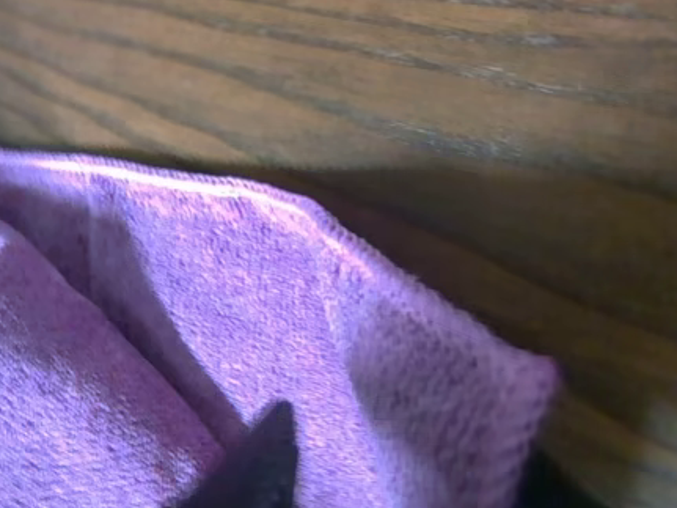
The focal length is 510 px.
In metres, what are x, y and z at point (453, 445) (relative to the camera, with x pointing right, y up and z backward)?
(0.021, -0.034, -0.090)

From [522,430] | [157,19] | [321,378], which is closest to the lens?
[522,430]

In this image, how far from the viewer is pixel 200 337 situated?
5.79 inches

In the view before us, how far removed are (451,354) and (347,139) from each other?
60mm

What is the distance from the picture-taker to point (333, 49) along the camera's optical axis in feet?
0.42

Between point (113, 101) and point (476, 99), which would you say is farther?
point (113, 101)

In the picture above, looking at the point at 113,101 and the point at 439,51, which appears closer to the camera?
the point at 439,51

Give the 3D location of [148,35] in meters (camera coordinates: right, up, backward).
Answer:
(-0.058, 0.067, -0.160)

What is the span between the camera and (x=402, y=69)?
0.12 metres

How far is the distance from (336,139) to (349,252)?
0.100 feet

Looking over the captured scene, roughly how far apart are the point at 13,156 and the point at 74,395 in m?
0.10

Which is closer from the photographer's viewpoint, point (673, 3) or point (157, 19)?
point (673, 3)

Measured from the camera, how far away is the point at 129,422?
0.14 meters

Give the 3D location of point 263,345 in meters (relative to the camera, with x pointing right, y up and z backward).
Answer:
(-0.020, -0.024, -0.137)

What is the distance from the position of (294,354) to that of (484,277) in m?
0.05

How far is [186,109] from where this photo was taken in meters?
0.15

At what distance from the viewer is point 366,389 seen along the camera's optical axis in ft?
0.37

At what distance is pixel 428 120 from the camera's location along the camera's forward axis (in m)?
0.12

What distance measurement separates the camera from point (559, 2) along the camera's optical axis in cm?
10.0

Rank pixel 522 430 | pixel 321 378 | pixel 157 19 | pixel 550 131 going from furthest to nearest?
pixel 157 19
pixel 321 378
pixel 550 131
pixel 522 430

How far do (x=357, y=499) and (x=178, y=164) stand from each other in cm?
10.8

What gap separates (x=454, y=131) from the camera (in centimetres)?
11.4

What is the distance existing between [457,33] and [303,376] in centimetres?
9.0
